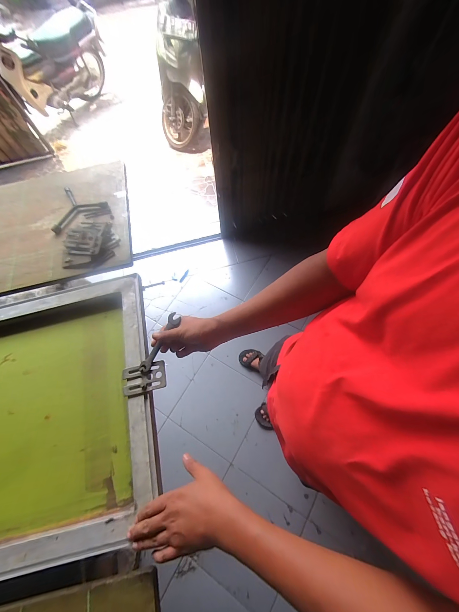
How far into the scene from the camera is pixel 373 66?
1012 mm

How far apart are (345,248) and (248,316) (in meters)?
0.19

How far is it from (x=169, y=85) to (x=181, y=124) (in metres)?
0.28

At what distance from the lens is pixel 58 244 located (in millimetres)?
625

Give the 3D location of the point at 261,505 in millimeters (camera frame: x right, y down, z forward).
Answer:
(148, 932, 1125)

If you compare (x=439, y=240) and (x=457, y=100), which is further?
(x=457, y=100)

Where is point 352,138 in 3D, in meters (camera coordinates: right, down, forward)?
(0.696, -0.947, 1.362)

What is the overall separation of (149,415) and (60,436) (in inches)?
6.85

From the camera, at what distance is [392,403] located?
198 mm

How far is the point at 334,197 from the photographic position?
1.77 m

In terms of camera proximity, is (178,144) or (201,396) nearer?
(201,396)

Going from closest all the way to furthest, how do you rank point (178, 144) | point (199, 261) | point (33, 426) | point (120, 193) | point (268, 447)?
1. point (33, 426)
2. point (120, 193)
3. point (268, 447)
4. point (199, 261)
5. point (178, 144)

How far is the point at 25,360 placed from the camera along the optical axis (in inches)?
19.82

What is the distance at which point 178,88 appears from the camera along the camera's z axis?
6.752 ft

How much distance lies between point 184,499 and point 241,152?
1.40 meters

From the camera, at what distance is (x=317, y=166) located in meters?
1.52

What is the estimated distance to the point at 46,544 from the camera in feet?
1.18

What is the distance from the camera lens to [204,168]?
2.21 metres

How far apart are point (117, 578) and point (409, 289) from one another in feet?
1.81

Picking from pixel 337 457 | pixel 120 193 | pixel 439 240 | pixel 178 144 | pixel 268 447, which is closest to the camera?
pixel 439 240

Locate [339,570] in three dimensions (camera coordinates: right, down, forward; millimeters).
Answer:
(117, 280, 255)

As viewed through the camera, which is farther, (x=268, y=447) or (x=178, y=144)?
(x=178, y=144)

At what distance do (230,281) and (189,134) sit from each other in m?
1.73
